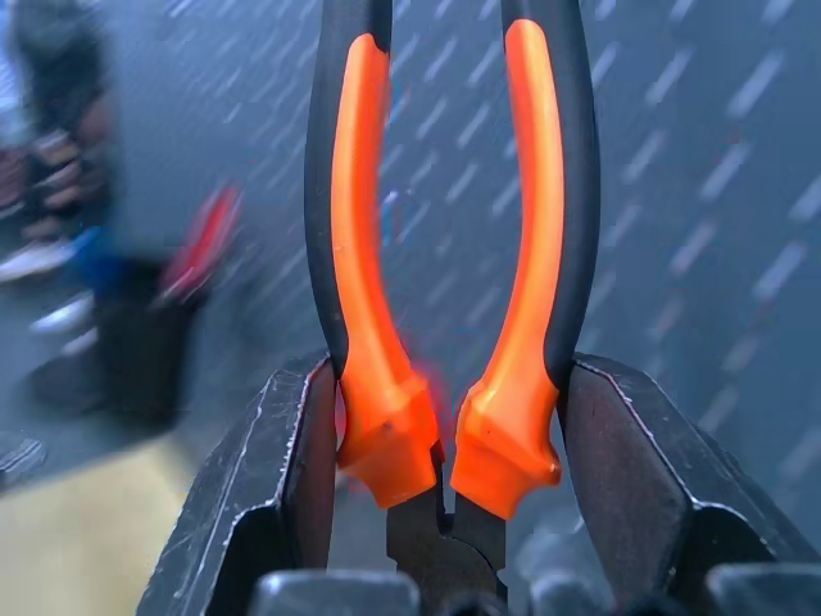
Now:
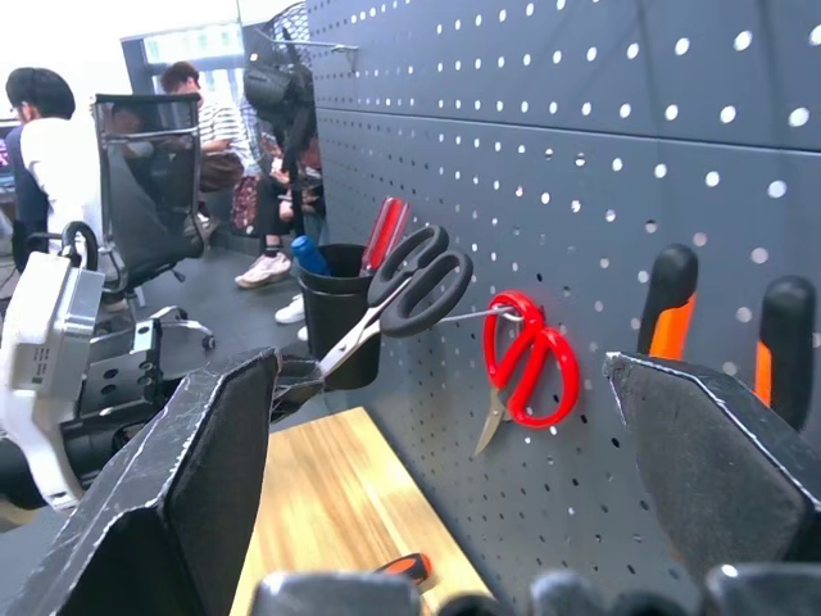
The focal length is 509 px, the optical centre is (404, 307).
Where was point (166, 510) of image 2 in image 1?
on the gripper
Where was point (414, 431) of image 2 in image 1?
hidden
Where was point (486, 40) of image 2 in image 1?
hidden
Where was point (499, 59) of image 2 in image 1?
hidden
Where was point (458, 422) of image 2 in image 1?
hidden
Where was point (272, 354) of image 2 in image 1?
on the gripper
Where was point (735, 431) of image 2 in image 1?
on the gripper
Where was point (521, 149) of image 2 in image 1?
hidden
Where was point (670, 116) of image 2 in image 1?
hidden
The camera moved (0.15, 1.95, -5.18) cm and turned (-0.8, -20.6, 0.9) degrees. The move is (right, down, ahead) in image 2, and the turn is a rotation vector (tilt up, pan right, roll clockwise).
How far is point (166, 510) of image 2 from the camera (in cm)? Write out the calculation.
Same point in image 1: it moves with the camera, so can't triangulate
Depth by eye ≈ 5.9 cm
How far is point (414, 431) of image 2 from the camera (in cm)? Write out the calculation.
Same point in image 1: hidden, so can't triangulate
Depth by eye ≈ 57.7 cm
